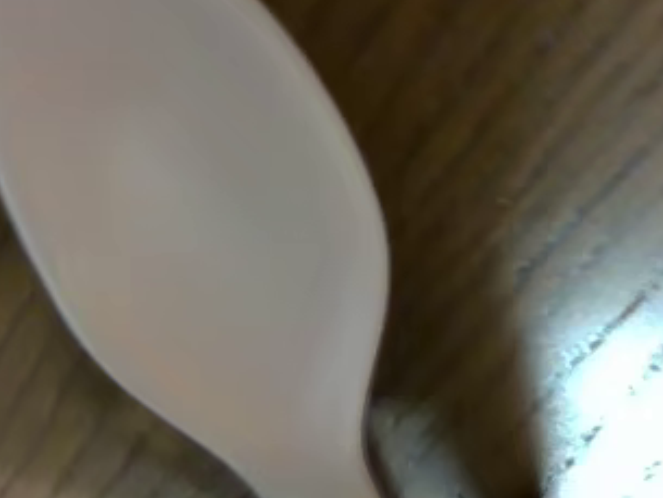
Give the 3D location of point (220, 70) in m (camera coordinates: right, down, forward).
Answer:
(-0.010, -0.016, 0.067)

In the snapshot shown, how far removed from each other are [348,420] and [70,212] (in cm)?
3.7

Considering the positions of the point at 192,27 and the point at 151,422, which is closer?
the point at 192,27

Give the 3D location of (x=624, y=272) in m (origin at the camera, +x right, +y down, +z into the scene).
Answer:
(0.032, 0.003, 0.074)

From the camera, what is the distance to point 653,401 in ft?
0.262

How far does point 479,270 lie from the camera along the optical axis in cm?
7.6

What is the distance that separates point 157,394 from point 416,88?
1.72 inches

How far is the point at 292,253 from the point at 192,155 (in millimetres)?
14

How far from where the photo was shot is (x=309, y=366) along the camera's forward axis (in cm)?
7.8

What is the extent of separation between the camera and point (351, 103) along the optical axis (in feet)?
0.229

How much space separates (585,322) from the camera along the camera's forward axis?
0.077m

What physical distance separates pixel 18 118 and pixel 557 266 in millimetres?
56

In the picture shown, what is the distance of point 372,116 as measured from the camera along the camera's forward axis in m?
0.071

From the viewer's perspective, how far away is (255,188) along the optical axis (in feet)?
0.233

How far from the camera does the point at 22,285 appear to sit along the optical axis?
8.2 cm

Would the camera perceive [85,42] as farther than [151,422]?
No

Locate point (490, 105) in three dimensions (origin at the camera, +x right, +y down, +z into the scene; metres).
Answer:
(0.016, -0.014, 0.069)

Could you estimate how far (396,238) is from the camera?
0.247ft

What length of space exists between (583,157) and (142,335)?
1.96 inches
